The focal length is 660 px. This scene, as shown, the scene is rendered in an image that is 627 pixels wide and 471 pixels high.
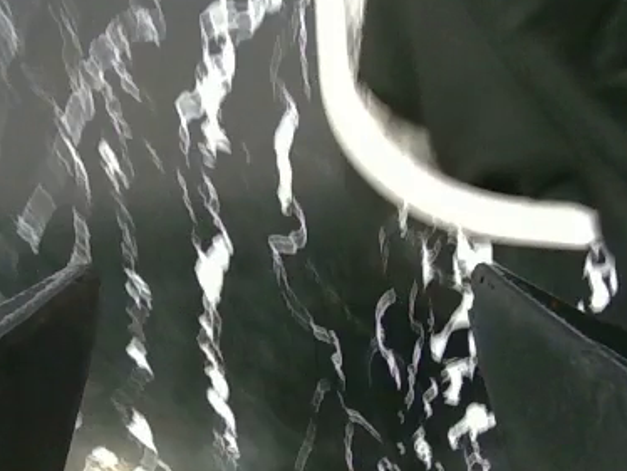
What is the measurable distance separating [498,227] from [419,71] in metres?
0.059

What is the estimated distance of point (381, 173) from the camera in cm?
23.6

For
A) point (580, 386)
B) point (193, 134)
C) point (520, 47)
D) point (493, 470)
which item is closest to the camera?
point (580, 386)

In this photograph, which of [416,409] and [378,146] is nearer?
[378,146]

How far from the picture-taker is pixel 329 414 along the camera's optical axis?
0.956 ft

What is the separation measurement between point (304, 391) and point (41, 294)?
18.7cm

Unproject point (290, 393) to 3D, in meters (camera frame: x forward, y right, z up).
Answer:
(0.295, -0.010, -0.069)

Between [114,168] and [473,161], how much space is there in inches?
7.49

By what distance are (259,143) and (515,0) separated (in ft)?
0.529

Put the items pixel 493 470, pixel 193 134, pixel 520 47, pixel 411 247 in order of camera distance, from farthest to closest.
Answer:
pixel 193 134
pixel 411 247
pixel 493 470
pixel 520 47

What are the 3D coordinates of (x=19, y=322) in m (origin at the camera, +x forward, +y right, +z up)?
(0.108, -0.049, -0.014)

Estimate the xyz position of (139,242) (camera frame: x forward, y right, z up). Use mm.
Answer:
(319, -85, -3)

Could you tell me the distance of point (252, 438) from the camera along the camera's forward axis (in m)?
0.291

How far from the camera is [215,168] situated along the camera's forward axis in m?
0.326

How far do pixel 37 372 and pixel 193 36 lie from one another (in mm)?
267

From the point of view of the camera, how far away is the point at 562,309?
0.117m

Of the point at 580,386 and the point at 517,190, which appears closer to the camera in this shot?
the point at 580,386

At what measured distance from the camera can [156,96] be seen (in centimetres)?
34.0

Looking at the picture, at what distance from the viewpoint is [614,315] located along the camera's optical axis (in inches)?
11.51

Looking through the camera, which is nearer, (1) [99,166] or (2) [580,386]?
(2) [580,386]

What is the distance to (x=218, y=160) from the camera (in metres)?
0.327

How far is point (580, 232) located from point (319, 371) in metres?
0.132

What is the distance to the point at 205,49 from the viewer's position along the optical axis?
0.345 meters
